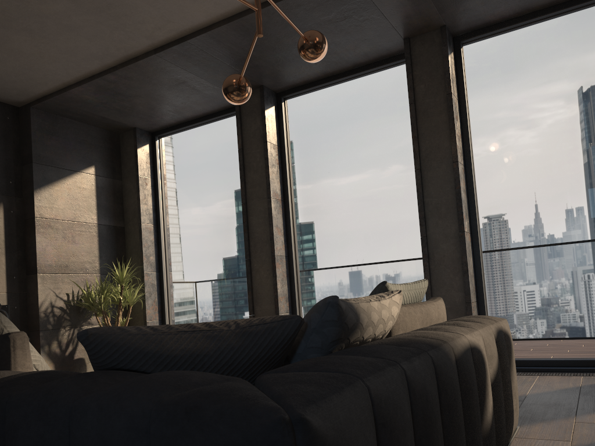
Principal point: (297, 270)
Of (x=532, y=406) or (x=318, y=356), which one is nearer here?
(x=318, y=356)

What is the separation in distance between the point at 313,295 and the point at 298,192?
111 cm

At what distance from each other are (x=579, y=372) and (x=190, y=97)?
4.59 metres

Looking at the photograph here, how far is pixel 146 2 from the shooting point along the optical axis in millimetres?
3882

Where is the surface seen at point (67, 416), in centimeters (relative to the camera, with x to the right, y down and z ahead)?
(-42, 27, 94)

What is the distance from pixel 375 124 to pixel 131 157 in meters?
3.17

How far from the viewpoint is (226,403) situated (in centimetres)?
79

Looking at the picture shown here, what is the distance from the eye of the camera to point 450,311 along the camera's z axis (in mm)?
4409

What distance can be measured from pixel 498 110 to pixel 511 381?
124 inches

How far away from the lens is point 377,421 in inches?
36.9

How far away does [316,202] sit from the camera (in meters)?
5.39

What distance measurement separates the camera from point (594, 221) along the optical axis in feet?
13.5

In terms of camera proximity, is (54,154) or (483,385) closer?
(483,385)

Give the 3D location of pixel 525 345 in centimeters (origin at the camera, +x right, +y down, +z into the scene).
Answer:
(193, 64, 435)

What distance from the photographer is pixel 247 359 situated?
1231mm

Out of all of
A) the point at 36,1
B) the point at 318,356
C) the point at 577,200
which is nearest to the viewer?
the point at 318,356

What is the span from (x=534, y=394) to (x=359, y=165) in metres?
2.73

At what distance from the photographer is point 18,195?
218 inches

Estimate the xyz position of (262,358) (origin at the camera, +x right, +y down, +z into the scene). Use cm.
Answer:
(-9, 21, 125)

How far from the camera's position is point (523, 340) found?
436 centimetres

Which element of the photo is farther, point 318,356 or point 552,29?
point 552,29

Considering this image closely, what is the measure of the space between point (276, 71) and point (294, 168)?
100 cm

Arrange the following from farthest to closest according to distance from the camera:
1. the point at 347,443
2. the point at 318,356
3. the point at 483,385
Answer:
the point at 483,385
the point at 318,356
the point at 347,443
